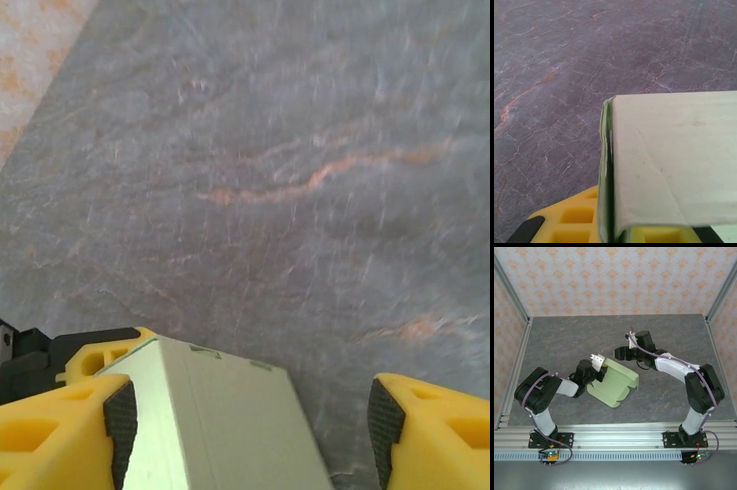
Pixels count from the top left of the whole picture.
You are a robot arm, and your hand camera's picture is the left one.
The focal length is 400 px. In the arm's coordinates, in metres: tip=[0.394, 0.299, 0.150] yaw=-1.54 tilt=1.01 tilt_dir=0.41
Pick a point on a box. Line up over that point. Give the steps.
Box: at (210, 424)
Going straight down, the gripper lands at: (386, 413)
Offset right in the image ≈ -0.043 m
Offset up in the image ≈ -0.005 m
Image right, in the arm's axes = (cos(yaw), sin(yaw)) = (cos(-1.54), sin(-1.54)) = (0.031, -1.000)
Image up, in the arm's axes = (-sin(yaw), cos(yaw)) = (1.000, 0.031)
Move = offset right × image right + offset up × image up = -0.043 × (0.031, -1.000) + (-0.005) × (1.000, 0.031) = (-0.006, 0.043) m
Target = tip + move = (0.394, 0.299) + (-0.006, 0.043) = (0.388, 0.342) m
Length of the move = √((-0.006)² + 0.043²) = 0.043 m
Lined up before the move (within 0.02 m)? 0.043 ≥ 0.02, so no
